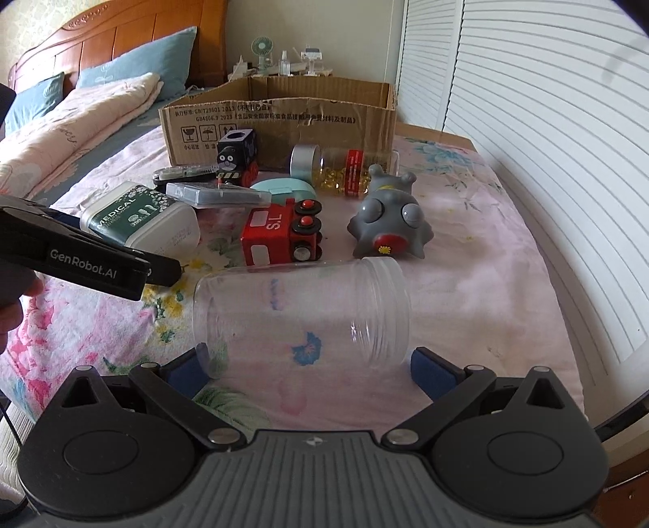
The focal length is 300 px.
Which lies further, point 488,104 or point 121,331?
point 488,104

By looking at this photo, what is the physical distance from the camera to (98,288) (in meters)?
0.113

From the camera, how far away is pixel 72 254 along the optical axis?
99 millimetres

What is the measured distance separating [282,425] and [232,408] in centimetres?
2.6

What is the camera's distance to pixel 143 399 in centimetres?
7.2

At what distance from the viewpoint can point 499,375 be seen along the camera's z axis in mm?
140

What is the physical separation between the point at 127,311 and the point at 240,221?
0.116m

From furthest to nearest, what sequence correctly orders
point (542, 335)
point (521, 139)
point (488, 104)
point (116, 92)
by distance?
point (116, 92) > point (488, 104) > point (521, 139) > point (542, 335)

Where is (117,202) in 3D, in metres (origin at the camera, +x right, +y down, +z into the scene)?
(-0.149, -0.057, 0.189)

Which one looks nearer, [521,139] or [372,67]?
[521,139]

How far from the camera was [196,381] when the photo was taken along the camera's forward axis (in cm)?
11.0

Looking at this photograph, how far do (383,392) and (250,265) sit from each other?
11.3 cm

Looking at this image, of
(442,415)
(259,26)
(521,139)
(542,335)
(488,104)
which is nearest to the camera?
(442,415)

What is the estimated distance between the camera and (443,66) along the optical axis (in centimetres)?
70.5

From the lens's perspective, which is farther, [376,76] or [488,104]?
[376,76]

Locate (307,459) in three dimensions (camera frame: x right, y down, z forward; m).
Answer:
(-0.001, 0.034, 0.050)

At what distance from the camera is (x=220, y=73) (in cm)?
110.8

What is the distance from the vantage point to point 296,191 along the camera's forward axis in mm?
233

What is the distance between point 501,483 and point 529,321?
0.562 ft

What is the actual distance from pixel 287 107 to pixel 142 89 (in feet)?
3.348

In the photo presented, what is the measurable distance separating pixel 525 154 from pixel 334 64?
1.254 m

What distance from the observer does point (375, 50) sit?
118.3 cm

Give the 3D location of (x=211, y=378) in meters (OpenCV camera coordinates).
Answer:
(-0.050, 0.049, 0.136)
